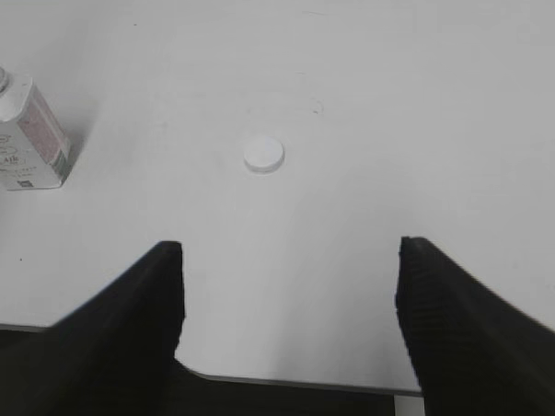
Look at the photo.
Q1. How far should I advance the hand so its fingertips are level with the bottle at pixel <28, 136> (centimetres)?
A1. approximately 24.9 cm

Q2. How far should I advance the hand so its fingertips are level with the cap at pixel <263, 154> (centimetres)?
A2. approximately 30.5 cm

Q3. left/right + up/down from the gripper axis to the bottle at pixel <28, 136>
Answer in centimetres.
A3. left by 20.5 cm and down by 4.6 cm

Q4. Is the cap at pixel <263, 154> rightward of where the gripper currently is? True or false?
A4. false

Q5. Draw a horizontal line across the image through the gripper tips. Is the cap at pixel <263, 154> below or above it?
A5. above

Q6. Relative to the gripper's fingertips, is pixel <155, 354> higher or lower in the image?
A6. lower

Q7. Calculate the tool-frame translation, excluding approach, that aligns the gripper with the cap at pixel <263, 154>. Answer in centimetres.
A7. left by 2.2 cm and down by 8.5 cm

